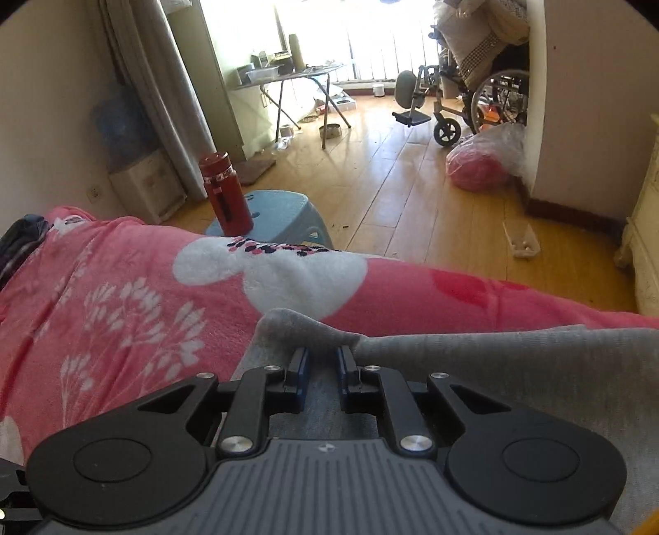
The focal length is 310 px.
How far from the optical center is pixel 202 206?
57.18 inches

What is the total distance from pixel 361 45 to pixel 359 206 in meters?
1.943

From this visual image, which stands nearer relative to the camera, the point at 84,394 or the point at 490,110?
the point at 84,394

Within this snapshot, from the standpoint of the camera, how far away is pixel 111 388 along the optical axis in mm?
195

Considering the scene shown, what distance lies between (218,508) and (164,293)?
0.253m

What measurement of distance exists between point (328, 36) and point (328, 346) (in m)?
2.866

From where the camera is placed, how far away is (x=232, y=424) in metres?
0.067

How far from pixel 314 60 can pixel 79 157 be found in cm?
141.5

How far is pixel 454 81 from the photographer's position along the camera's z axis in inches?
44.63

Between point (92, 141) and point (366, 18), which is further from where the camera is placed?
point (366, 18)

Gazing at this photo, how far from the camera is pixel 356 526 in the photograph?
0.038 meters

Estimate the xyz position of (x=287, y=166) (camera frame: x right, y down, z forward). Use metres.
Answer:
(-0.224, -0.633, 1.592)

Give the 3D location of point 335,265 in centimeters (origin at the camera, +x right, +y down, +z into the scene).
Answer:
(0.5, -1.3, 24.0)

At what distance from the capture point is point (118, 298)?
0.266 metres

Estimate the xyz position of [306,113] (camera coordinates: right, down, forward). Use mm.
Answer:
(-175, -1299, 2127)

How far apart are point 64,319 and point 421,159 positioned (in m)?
1.534

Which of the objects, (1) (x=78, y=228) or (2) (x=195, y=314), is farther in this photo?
(1) (x=78, y=228)

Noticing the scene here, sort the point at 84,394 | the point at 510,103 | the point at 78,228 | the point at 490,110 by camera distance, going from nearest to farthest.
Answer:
the point at 84,394, the point at 78,228, the point at 510,103, the point at 490,110

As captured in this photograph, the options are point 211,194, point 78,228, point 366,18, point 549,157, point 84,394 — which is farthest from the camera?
point 366,18

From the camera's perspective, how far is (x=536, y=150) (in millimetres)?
843

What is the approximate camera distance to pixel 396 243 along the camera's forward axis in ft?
3.299

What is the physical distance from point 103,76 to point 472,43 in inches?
68.14

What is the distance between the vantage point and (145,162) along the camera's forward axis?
1245mm
